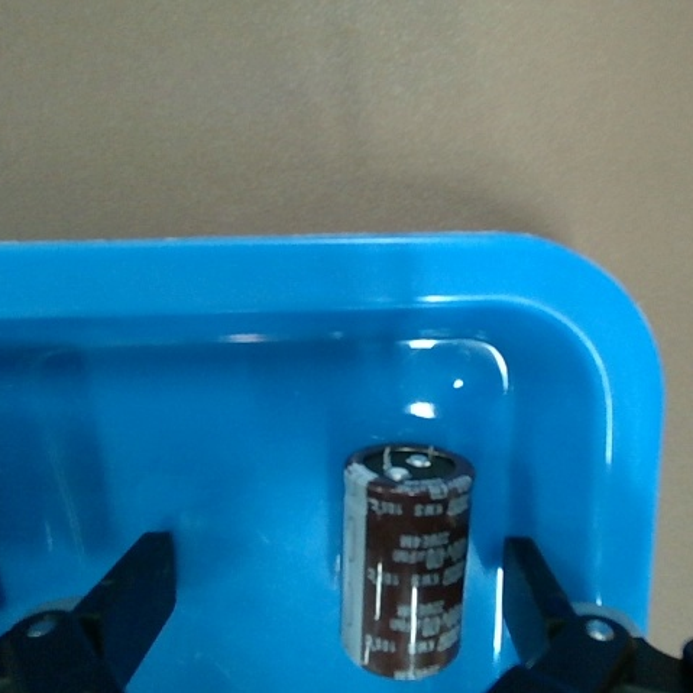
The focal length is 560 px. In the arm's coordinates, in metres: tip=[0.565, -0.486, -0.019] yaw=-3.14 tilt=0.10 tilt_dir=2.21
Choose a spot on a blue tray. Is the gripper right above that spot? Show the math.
Blue tray: pixel (602, 376)
Where the gripper would land: (339, 565)
Offset right in the image: about 0.053 m
Offset up in the image: about 0.065 m
Image right, in the arm's axes = (cos(yaw), sin(yaw)) = (cos(-3.14), sin(-3.14)) = (-1.000, -0.002)
Image up, in the arm's axes = (-sin(yaw), cos(yaw)) = (0.002, -1.000)
Move = offset right * image right + offset up * image up = 0.053 * (-1.000, -0.002) + 0.065 * (0.002, -1.000) = (-0.053, -0.065) m
New position = tip + move = (0.565, -0.486) + (-0.053, -0.065) = (0.512, -0.551) m
Length of the move = sqrt((-0.053)^2 + (-0.065)^2) = 0.084 m
Lined up (within 0.02 m)? 0.084 >= 0.02, so no
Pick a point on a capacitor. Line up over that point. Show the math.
Capacitor: pixel (410, 562)
Where the gripper would land: (339, 565)
Offset right in the image: about 0.015 m
Offset up in the image: about 0.025 m
Image right, in the arm's axes = (cos(yaw), sin(yaw)) = (cos(-3.14), sin(-3.14)) = (-1.000, -0.002)
Image up, in the arm's axes = (-sin(yaw), cos(yaw)) = (0.002, -1.000)
Move = offset right * image right + offset up * image up = 0.015 * (-1.000, -0.002) + 0.025 * (0.002, -1.000) = (-0.015, -0.025) m
New position = tip + move = (0.565, -0.486) + (-0.015, -0.025) = (0.550, -0.511) m
Length of the move = sqrt((-0.015)^2 + (-0.025)^2) = 0.029 m
Lined up to begin with (within 0.02 m)? 0.029 >= 0.02, so no
